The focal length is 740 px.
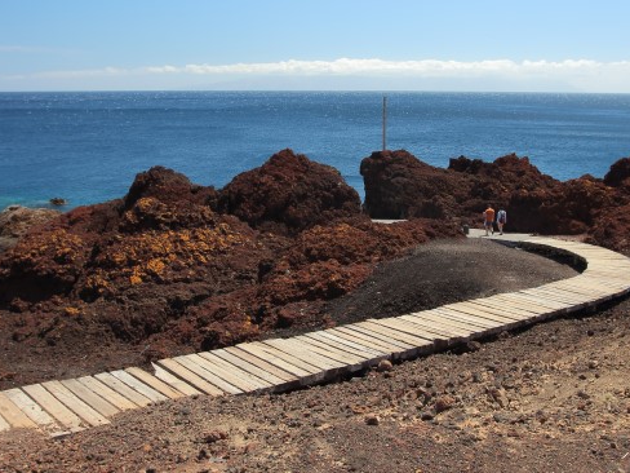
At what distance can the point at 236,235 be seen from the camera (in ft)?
45.4

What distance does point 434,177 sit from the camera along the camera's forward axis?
953 inches

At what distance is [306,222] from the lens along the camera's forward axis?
613 inches

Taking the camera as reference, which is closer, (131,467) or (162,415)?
(131,467)

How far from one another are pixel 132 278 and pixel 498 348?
6.16m

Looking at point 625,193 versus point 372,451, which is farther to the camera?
point 625,193

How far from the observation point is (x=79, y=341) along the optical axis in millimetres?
10889

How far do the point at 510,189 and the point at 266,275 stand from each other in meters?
12.5

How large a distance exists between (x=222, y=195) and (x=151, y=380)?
8099mm

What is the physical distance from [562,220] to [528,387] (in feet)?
42.6

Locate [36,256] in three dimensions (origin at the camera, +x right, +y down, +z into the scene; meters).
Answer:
(-4.75, 0.34, 12.74)

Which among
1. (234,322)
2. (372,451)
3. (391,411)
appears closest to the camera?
(372,451)

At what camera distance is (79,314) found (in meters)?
11.3

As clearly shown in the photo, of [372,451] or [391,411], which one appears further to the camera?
[391,411]

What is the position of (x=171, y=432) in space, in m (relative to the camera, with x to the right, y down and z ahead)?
(-1.16, 1.58, 5.98)

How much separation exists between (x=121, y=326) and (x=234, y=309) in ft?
5.56

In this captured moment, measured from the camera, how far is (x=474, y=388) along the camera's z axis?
280 inches

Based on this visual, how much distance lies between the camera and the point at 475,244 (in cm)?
1345

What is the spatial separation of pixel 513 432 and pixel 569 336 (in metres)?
3.73

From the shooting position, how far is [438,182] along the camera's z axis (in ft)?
78.2

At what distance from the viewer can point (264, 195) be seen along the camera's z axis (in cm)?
1552

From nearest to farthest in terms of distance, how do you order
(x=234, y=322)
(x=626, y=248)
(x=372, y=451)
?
(x=372, y=451) → (x=234, y=322) → (x=626, y=248)

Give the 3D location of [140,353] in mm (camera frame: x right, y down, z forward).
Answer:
(-2458, 1643, 10438)
